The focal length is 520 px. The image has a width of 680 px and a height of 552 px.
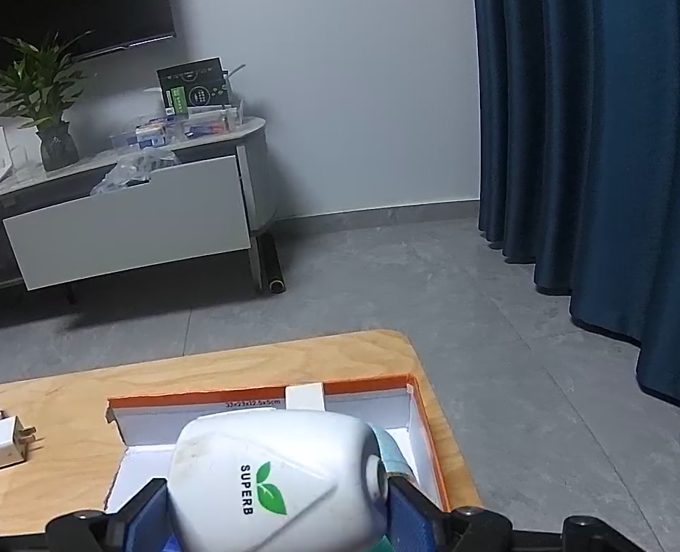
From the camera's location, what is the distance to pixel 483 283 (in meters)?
1.36

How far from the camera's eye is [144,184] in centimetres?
108.9

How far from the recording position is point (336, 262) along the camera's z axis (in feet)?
4.96

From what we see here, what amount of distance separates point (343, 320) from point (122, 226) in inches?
22.28

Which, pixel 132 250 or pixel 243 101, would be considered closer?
pixel 132 250

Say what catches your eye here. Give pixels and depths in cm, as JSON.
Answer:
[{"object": "TV cabinet", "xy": [125, 224], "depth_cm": 112.9}]

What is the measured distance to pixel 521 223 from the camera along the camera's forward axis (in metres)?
1.39

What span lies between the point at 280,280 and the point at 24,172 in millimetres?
821

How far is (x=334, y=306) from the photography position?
129.7cm

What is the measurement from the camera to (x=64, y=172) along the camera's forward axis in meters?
1.17

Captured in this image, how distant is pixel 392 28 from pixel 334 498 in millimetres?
1553

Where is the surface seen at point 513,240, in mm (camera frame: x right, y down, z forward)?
(488, -112, 1408)

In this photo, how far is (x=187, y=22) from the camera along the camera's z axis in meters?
1.35

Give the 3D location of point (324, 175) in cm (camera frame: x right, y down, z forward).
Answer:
(-4.5, -32.0, 162.6)

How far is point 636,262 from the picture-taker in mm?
982

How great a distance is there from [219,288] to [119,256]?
0.33 meters

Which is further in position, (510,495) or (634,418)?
(634,418)
